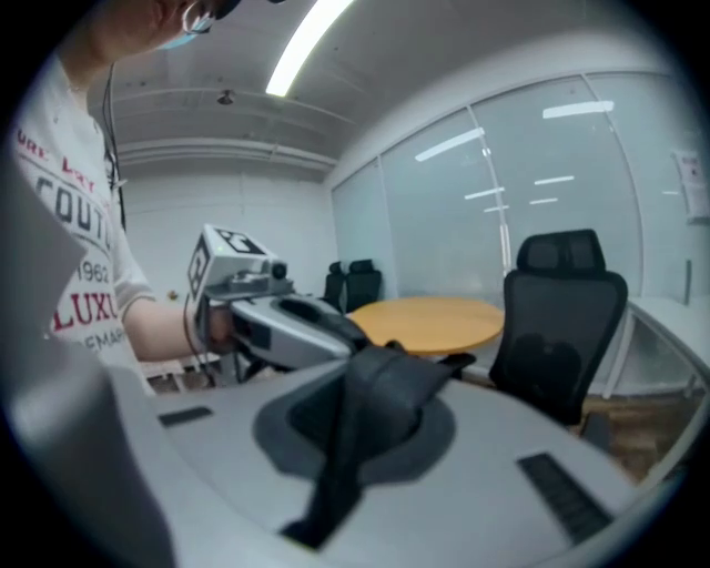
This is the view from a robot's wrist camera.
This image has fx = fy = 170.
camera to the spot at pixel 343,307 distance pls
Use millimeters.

2301 millimeters

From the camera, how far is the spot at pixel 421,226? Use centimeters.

147.0 centimeters

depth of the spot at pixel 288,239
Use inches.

90.2 inches

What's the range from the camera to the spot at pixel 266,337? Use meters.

0.113 meters

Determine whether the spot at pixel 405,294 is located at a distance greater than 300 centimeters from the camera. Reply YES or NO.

NO

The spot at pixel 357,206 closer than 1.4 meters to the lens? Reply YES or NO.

NO

